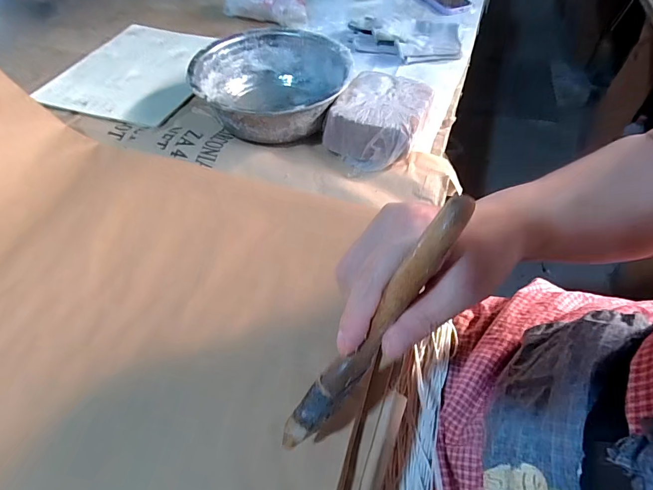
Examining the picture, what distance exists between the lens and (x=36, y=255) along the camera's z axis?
367 millimetres

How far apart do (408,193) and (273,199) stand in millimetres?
167

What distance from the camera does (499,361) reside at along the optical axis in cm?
38.8

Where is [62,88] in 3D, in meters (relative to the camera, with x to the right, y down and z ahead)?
(-0.429, -0.254, 0.606)

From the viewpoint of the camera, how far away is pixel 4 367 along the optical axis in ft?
1.003

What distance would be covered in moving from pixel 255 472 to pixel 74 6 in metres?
1.053

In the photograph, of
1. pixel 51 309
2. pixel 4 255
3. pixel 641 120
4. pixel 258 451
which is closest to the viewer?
pixel 258 451

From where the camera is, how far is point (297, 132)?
497 millimetres

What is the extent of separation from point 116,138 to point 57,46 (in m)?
0.370

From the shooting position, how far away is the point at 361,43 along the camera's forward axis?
0.705 meters

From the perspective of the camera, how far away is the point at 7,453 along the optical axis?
270mm

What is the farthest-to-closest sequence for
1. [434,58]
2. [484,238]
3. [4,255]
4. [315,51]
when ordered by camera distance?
[434,58]
[315,51]
[4,255]
[484,238]

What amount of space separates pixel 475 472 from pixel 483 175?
151.0 centimetres

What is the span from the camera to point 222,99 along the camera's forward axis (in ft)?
1.884

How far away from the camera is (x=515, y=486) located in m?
0.270

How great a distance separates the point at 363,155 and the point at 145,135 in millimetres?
311

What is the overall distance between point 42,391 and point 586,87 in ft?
7.680

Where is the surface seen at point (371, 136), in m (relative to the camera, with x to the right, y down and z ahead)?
(0.056, -0.134, 0.462)

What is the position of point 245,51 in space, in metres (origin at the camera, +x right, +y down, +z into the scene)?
(-0.128, -0.305, 0.589)

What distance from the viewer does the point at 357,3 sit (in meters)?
0.815

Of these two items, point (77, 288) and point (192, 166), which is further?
point (192, 166)

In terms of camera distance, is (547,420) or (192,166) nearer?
(547,420)

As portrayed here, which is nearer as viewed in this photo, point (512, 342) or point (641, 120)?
point (512, 342)
